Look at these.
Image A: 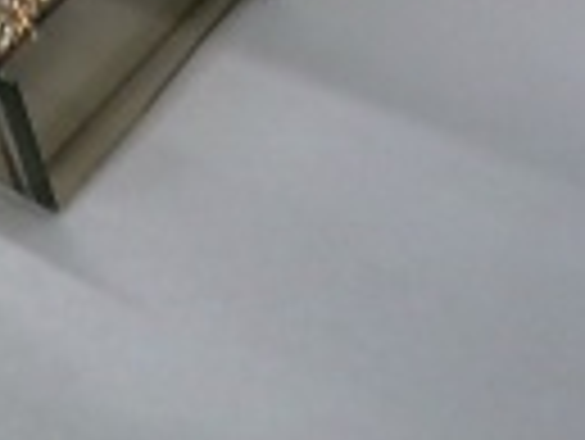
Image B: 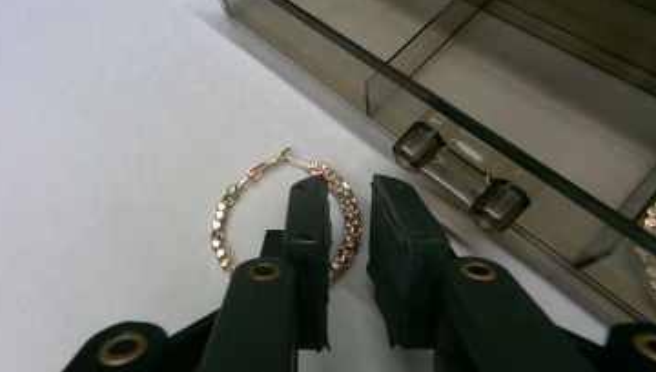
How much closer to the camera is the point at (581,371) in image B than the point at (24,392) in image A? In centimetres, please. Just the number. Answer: 8.6
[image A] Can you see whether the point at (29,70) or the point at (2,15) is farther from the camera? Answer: point at (2,15)
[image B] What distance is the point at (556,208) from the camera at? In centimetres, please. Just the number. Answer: 8.9
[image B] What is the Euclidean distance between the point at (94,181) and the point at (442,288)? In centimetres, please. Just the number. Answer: 11.8
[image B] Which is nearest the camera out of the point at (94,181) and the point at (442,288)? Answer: point at (442,288)
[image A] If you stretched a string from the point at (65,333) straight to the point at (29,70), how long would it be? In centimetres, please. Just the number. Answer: 3.8
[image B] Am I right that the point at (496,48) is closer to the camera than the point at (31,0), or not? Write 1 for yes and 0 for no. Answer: 1
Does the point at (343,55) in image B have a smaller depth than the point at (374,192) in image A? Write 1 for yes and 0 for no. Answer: 1
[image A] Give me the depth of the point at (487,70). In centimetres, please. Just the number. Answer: 17.3
